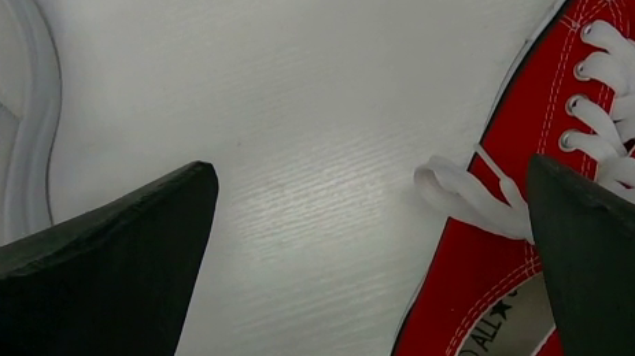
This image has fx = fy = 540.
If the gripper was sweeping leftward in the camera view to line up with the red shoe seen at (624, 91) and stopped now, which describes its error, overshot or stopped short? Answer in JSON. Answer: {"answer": "overshot"}
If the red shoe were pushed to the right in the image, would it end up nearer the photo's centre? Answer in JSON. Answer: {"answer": "no"}
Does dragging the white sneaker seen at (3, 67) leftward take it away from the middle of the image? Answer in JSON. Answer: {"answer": "yes"}
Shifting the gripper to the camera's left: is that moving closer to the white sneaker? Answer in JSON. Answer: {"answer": "yes"}
